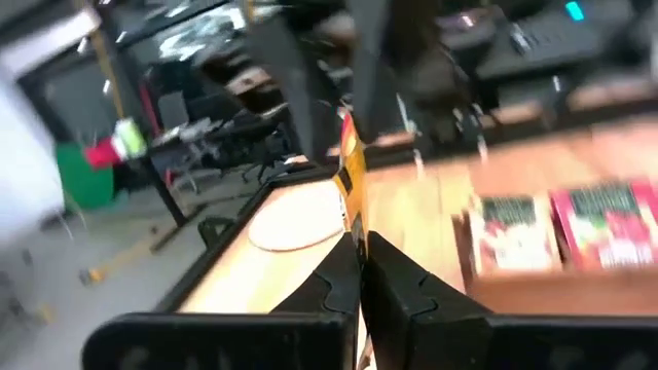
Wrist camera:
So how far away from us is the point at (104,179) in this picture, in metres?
Looks like 3.700 metres.
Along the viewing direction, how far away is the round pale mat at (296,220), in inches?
Its depth is about 21.3 inches.
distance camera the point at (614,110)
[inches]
Close to 19.8 inches.
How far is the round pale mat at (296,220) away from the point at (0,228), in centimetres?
Close to 418.6 centimetres.
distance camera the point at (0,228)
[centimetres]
It's roughly 323.1 centimetres from the lens.
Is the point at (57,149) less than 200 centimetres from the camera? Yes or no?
No
